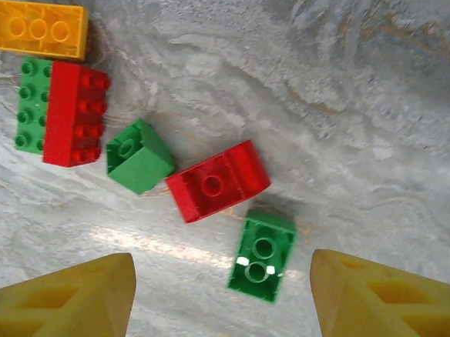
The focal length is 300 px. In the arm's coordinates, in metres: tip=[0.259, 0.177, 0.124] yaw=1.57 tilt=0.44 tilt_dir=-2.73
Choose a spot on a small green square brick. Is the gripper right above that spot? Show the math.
Small green square brick: pixel (140, 160)
Spot straight below the gripper: (252, 198)
Gap right in the image ≈ -0.065 m
Gap up in the image ≈ 0.028 m
Image right, in the arm's axes = (cos(yaw), sin(yaw)) = (cos(1.57), sin(1.57)) = (0.001, 1.000)
Image up, in the arm's axes = (-sin(yaw), cos(yaw)) = (-1.000, 0.001)
Move = gap right × image right + gap up × image up = -0.065 × (0.001, 1.000) + 0.028 × (-1.000, 0.001) = (-0.028, -0.065) m
New position = tip + move = (0.259, 0.177) + (-0.028, -0.065) = (0.231, 0.112) m
Distance to move = √((-0.028)² + (-0.065)²) = 0.071 m
Lined up (within 0.02 m)? 0.071 ≥ 0.02, so no
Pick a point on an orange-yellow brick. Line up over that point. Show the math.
Orange-yellow brick: pixel (48, 29)
Spot straight below the gripper: (252, 198)
Gap right in the image ≈ -0.127 m
Gap up in the image ≈ 0.113 m
Image right, in the arm's axes = (cos(yaw), sin(yaw)) = (cos(1.57), sin(1.57)) = (0.001, 1.000)
Image up, in the arm's axes = (-sin(yaw), cos(yaw)) = (-1.000, 0.001)
Move = gap right × image right + gap up × image up = -0.127 × (0.001, 1.000) + 0.113 × (-1.000, 0.001) = (-0.113, -0.127) m
New position = tip + move = (0.259, 0.177) + (-0.113, -0.127) = (0.146, 0.050) m
Distance to move = √((-0.113)² + (-0.127)²) = 0.170 m
Lined up already (within 0.02 m)? 0.170 ≥ 0.02, so no
